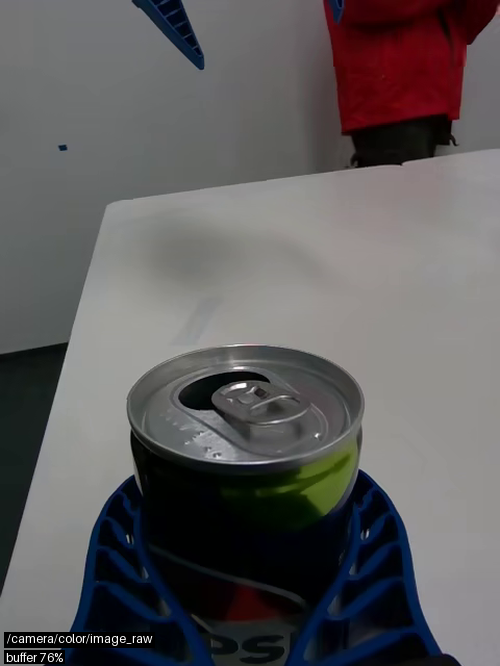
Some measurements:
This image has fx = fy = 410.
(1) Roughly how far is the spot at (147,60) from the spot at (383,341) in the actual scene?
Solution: about 139.8 centimetres
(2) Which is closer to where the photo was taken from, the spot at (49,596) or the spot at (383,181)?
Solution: the spot at (49,596)
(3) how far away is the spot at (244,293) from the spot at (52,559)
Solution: about 25.4 centimetres
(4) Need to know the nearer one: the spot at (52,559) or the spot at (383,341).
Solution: the spot at (52,559)
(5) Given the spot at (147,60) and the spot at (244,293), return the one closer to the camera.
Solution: the spot at (244,293)
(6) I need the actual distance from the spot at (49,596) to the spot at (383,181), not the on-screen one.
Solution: about 75.6 centimetres
